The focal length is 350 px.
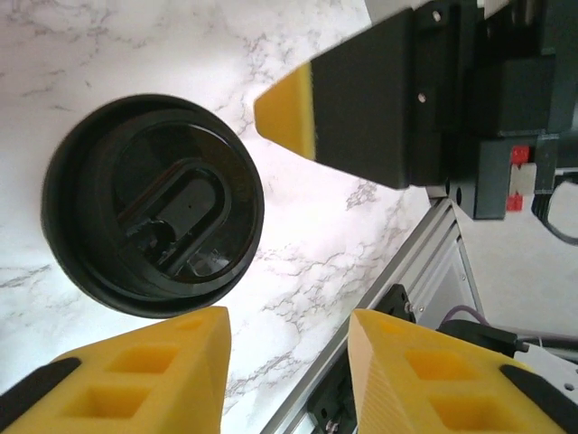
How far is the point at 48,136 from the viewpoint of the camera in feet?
0.675

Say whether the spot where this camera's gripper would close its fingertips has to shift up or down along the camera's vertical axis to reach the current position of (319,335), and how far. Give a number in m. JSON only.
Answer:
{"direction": "down", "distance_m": 0.091}

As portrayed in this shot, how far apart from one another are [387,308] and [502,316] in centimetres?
34.9

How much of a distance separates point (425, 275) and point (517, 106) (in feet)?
1.505

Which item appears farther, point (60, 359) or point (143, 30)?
point (143, 30)

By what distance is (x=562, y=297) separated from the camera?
553mm

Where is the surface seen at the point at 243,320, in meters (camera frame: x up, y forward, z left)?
(-0.087, 0.292, 0.037)

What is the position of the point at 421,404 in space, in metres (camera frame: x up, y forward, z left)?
(-0.029, 0.053, -0.020)

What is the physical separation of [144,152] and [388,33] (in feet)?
0.301

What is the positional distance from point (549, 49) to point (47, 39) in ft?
0.818

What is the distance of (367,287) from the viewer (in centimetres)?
41.2

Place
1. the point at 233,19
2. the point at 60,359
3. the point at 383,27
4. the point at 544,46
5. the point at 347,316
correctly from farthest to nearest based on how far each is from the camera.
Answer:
the point at 347,316
the point at 233,19
the point at 383,27
the point at 544,46
the point at 60,359

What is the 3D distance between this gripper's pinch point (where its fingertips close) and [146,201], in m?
0.069

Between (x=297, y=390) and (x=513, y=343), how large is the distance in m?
0.192

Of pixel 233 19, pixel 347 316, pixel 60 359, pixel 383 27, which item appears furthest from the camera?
pixel 347 316

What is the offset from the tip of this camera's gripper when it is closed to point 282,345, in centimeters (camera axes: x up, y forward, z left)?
(-8.8, 22.3, 0.6)

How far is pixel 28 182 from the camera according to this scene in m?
0.198

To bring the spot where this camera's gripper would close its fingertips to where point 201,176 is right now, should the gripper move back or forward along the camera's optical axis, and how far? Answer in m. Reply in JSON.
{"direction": "forward", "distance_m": 0.043}

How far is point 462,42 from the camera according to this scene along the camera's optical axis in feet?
0.373

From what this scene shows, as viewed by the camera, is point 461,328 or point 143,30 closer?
point 143,30

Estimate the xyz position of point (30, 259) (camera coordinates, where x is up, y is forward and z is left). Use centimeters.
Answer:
(-2.5, 19.6, 14.5)

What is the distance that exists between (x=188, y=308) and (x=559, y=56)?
144mm

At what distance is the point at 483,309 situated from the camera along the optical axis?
65.2cm

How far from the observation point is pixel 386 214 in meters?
0.449

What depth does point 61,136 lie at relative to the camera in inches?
8.27

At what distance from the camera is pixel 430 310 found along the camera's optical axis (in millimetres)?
515

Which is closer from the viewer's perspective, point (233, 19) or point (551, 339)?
point (233, 19)
